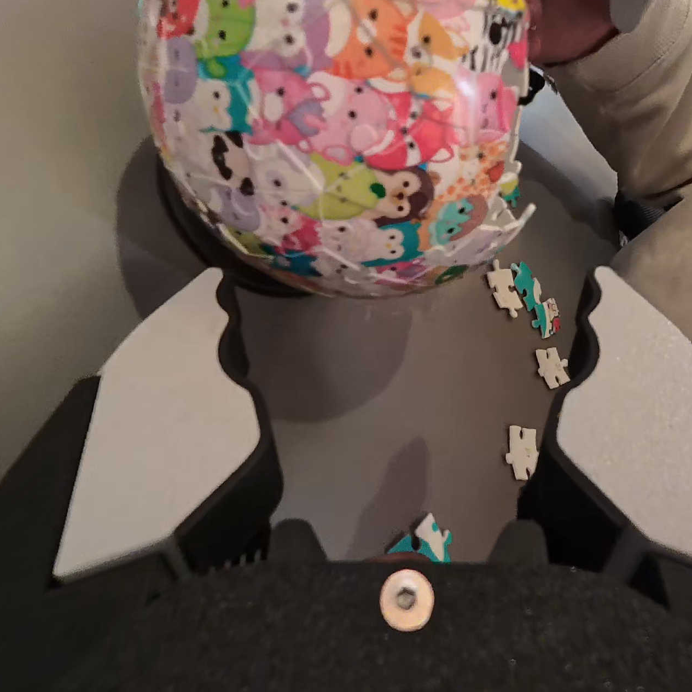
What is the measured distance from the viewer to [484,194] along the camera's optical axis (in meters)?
0.102

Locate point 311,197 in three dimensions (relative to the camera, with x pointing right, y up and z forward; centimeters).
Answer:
(-0.7, 3.4, 9.7)

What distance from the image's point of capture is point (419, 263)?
0.369ft

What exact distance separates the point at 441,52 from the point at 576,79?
0.286 m

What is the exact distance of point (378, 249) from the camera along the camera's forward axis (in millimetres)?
107

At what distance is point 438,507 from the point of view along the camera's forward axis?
0.211 m

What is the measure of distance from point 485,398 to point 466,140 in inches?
7.18

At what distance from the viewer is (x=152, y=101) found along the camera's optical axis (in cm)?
10.7

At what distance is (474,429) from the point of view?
236mm

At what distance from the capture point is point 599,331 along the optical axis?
0.088 meters

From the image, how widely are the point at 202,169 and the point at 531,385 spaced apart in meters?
0.239

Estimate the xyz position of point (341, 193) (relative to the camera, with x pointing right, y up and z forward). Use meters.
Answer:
(0.000, 0.034, 0.096)

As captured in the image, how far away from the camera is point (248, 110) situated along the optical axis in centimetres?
9.1

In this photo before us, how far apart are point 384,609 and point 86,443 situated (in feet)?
0.180

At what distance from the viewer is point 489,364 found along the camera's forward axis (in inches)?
10.08

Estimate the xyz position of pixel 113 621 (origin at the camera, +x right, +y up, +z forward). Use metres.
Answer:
(-0.025, -0.031, 0.060)
